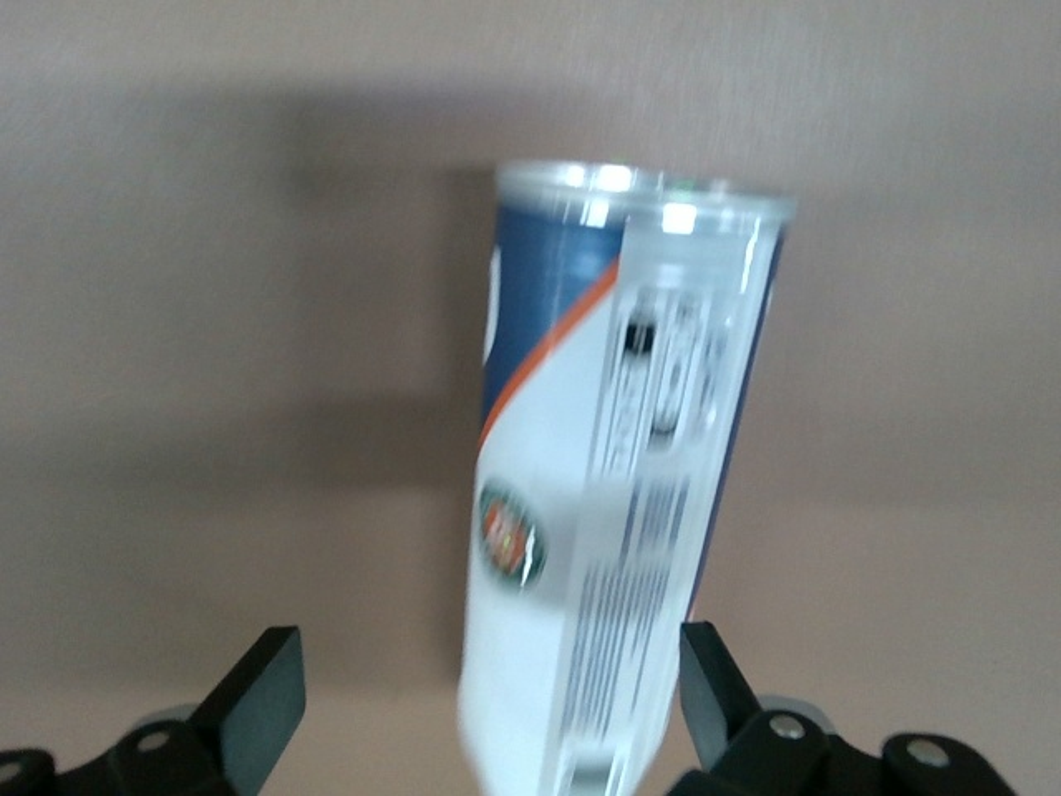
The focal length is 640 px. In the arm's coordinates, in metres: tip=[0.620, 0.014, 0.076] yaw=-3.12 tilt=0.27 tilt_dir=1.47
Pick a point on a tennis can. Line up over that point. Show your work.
Tennis can: pixel (614, 499)
Spot straight below the gripper: (497, 592)
Error right in the image: about 0.031 m
Error up in the image: about 0.033 m
Image right, in the arm's axes = (cos(yaw), sin(yaw)) = (cos(-3.12), sin(-3.12)) = (-1.000, -0.022)
Image up, in the arm's axes = (-sin(yaw), cos(yaw)) = (0.022, -1.000)
Move = error right * image right + error up * image up = 0.031 * (-1.000, -0.022) + 0.033 * (0.022, -1.000) = (-0.030, -0.034) m
Target = tip + move = (0.620, 0.014) + (-0.030, -0.034) = (0.590, -0.020) m
Length of the move = sqrt((-0.030)^2 + (-0.034)^2) = 0.045 m
Already lined up (within 0.02 m)? 0.045 >= 0.02, so no
